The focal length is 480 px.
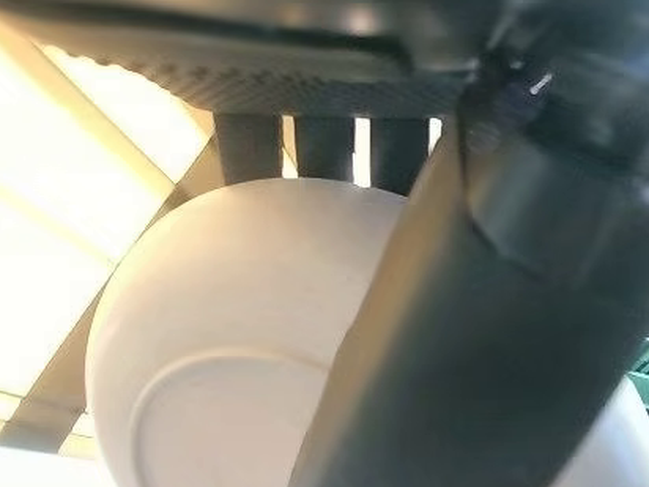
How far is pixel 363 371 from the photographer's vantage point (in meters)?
0.07

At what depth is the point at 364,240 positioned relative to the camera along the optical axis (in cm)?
10.1

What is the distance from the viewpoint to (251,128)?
0.11 metres

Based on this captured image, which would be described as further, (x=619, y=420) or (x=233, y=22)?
(x=619, y=420)

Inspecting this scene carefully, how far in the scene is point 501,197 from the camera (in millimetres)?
53

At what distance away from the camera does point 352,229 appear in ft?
0.34

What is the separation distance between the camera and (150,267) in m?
0.13

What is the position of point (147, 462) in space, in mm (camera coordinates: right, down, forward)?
(-45, 57, 134)

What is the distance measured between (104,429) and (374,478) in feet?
0.30

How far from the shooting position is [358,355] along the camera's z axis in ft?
0.24

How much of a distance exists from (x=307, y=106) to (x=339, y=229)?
3.0cm

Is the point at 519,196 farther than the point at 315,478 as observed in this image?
No

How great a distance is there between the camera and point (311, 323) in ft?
0.35

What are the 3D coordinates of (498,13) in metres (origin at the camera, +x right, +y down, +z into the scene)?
(0.019, -0.025, 0.052)

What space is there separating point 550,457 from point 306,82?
2.48 inches

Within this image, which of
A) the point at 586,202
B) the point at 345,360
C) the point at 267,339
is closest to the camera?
the point at 586,202

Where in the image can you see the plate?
(199,386)

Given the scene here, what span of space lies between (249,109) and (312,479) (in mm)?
64
